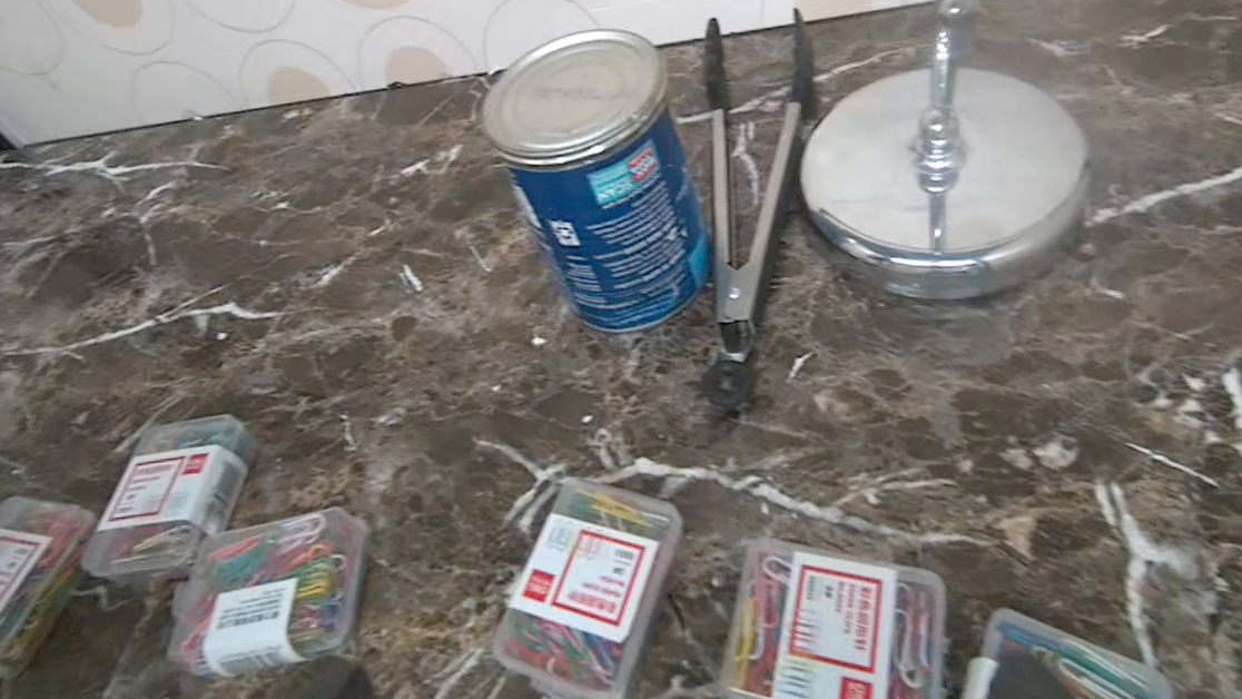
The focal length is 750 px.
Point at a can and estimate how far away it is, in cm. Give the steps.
Location: (578, 109)
Endpoints: (526, 219), (682, 145)
Apparent span = √((682 - 526)² + (219 - 145)²) = 173 px
Physical span ≈ 7.5 cm
Distance from the camera = focal length · physical span / apparent span = 750 · 7.5 / 173 = 32.5 cm
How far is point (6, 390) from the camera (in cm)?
45.9
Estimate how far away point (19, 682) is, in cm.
33.2
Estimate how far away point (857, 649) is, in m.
0.245
